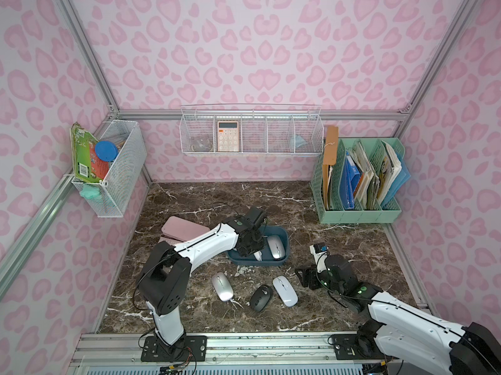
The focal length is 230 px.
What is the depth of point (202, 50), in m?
0.82
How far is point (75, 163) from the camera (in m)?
0.67
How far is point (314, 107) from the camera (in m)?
0.98
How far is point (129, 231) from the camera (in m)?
1.09
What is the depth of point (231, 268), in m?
0.93
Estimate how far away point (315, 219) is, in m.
1.07
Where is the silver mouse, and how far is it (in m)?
(223, 287), 0.860 m
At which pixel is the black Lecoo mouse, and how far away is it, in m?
(260, 298), 0.828 m
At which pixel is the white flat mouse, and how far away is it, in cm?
(284, 287), 85.3 cm
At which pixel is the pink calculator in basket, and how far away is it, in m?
(228, 136), 0.961 m
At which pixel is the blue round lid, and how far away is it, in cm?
(106, 151), 76.2 cm
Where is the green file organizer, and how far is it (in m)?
(355, 180), 0.963 m
